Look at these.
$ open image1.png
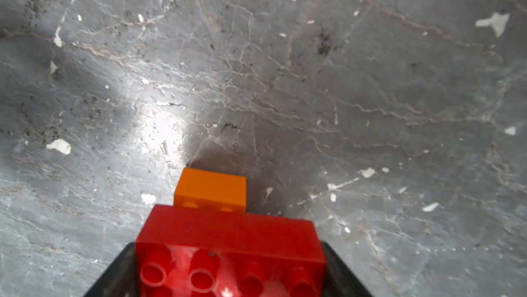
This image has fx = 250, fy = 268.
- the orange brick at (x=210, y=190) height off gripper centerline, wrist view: Up: 1.1 cm
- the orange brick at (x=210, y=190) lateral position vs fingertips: Left: 1.0 cm
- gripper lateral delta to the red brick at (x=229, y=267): Left: 0.1 cm
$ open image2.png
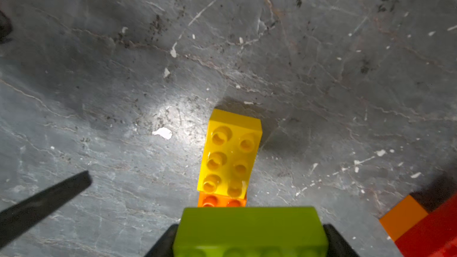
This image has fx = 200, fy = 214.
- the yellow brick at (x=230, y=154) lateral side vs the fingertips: Left
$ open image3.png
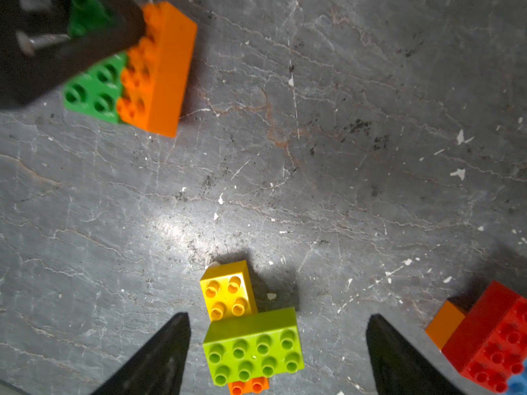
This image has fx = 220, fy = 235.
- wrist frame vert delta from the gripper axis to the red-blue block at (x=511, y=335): Down: 5.1 cm
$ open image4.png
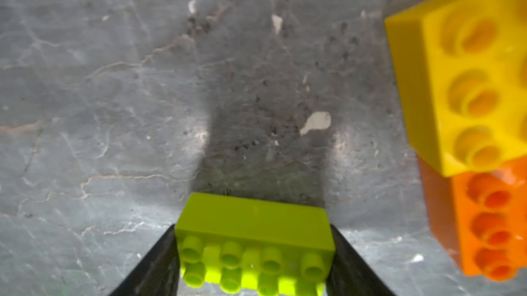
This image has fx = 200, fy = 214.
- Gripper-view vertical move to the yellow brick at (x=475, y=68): Up
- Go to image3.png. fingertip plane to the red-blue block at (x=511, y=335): 3.1 cm
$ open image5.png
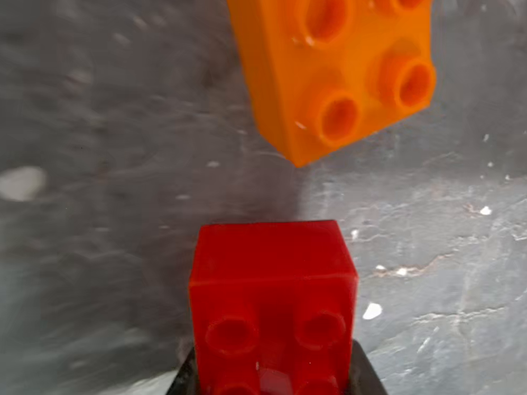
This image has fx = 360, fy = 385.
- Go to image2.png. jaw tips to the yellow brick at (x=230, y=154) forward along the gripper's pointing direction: 3.7 cm
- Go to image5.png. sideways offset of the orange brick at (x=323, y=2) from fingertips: Right: 0.7 cm
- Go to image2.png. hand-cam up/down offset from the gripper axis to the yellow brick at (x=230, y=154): Up: 1.6 cm
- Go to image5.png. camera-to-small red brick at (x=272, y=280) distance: 6.7 cm
